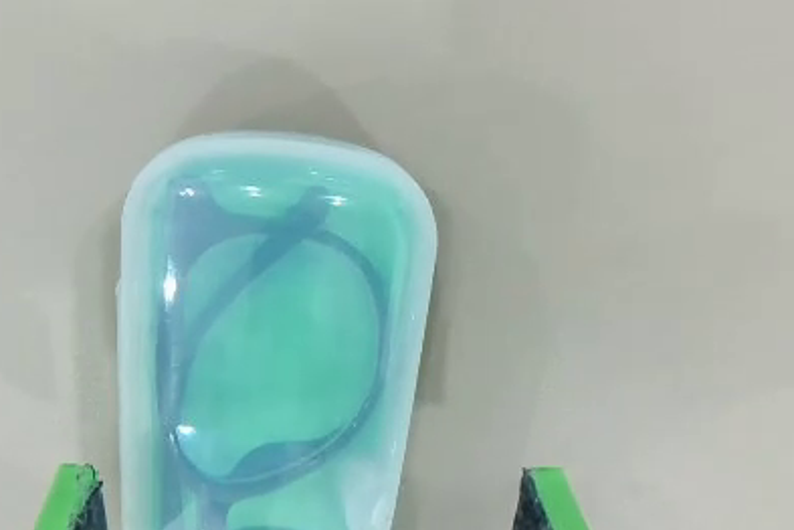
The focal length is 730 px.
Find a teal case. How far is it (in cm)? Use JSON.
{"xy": [275, 411], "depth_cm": 15.6}
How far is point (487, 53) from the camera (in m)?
0.150
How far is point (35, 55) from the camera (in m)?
0.145
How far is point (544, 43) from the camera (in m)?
0.150
